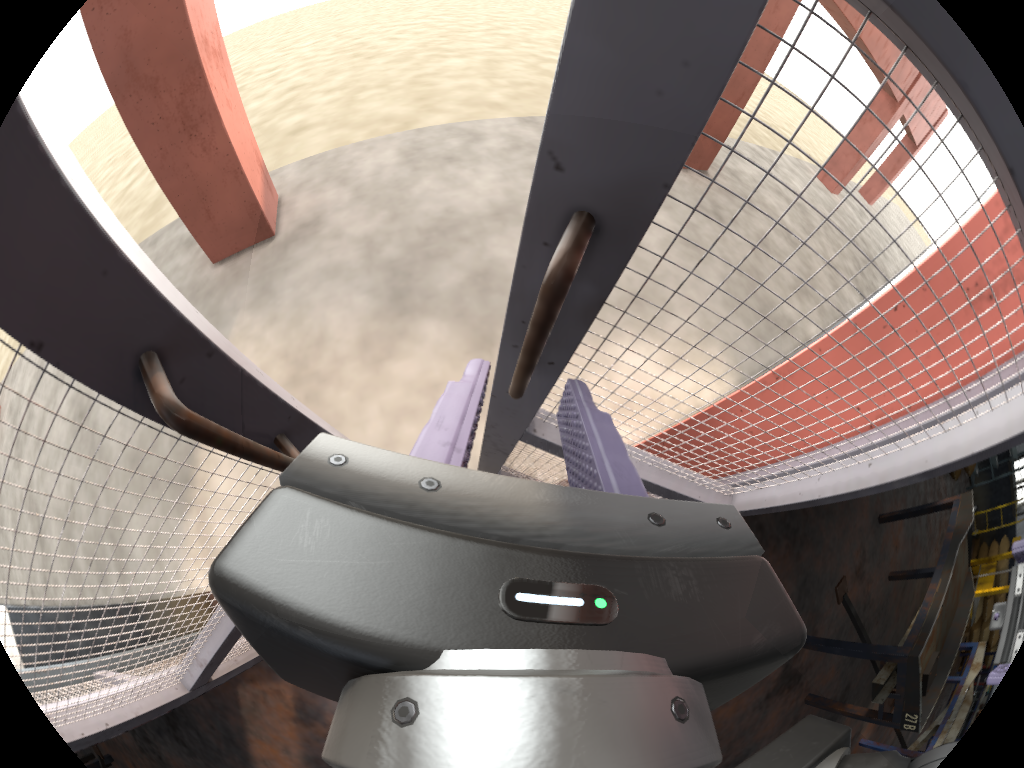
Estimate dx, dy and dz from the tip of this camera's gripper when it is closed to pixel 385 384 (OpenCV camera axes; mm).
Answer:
(-467, -1, 1012)

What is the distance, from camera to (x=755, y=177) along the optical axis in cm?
240.9

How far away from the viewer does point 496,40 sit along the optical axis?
11.686 feet

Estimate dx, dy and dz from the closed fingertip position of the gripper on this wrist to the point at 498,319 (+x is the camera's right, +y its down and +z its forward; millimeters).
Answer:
(-60, -259, 1169)

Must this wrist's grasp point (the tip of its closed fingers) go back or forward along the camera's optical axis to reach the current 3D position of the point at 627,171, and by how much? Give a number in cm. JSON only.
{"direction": "back", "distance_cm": 6.5}

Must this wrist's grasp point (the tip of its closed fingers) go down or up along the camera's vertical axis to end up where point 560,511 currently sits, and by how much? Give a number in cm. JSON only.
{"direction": "down", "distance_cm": 2.3}

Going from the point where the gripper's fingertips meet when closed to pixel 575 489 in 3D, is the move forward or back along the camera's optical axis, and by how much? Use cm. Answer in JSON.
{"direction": "back", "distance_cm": 11.0}

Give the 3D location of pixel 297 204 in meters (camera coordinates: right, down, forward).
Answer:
(-1.218, -1.019, 1.512)

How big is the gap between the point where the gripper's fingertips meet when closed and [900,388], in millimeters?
487

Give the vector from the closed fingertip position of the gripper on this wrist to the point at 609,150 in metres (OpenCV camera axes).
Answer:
(0.033, -0.099, -0.071)

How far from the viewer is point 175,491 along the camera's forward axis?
896 mm

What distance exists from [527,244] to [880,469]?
17.35 inches

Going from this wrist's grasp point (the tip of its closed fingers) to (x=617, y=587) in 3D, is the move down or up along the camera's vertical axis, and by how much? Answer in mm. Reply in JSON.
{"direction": "down", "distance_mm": 31}

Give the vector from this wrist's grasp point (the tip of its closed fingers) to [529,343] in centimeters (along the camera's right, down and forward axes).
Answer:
(0.3, -2.5, 0.1)

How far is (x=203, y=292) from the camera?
124.2 centimetres

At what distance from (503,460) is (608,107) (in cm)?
69.8

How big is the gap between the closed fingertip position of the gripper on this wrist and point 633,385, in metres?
1.230

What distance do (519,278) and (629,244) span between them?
78 millimetres

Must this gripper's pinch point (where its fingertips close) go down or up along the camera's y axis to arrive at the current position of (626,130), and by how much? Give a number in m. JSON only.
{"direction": "up", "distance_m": 0.102}

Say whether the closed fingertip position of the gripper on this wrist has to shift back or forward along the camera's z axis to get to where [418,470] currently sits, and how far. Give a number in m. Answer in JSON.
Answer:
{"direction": "back", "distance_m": 0.116}
